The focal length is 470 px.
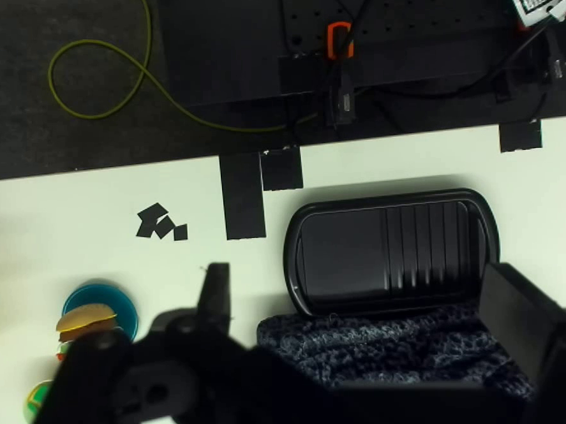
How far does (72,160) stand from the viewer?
1.42m

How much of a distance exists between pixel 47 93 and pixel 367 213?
47.14 inches

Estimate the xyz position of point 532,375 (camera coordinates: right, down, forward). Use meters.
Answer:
(0.069, 0.045, 0.131)

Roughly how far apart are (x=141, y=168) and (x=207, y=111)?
0.85m

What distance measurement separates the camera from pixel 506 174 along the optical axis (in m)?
0.59

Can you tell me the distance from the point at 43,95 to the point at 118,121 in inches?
9.28

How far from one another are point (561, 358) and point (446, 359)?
0.46 m

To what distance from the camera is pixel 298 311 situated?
59.5 centimetres

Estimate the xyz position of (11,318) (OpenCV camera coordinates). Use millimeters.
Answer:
(-368, 145, 618)

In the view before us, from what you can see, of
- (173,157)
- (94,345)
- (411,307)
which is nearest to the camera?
(94,345)

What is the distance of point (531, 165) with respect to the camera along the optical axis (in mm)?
592

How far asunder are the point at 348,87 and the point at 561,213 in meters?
0.32

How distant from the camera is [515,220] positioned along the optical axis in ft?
1.98

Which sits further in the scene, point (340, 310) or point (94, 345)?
point (340, 310)

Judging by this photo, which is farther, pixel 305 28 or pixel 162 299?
pixel 162 299

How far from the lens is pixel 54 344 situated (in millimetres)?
623

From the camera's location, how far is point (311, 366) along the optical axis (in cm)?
55.3

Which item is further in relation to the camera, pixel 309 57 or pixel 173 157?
pixel 173 157

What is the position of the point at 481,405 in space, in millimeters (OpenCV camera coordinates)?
(38, 37, 90)

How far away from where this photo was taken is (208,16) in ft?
1.76

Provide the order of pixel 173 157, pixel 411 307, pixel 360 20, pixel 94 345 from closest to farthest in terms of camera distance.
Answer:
pixel 94 345 < pixel 360 20 < pixel 411 307 < pixel 173 157

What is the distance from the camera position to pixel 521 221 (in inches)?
23.71
